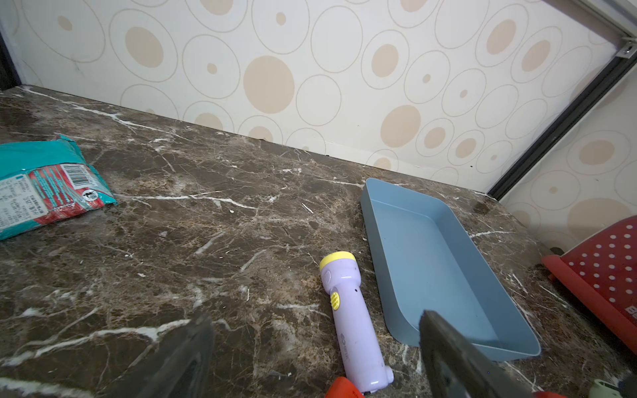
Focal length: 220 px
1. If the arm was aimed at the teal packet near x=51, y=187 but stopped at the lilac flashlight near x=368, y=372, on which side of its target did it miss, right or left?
Right.
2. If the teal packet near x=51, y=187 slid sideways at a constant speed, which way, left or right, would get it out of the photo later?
Right.
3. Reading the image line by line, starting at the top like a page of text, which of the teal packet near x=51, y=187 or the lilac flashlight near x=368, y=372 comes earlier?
The teal packet.
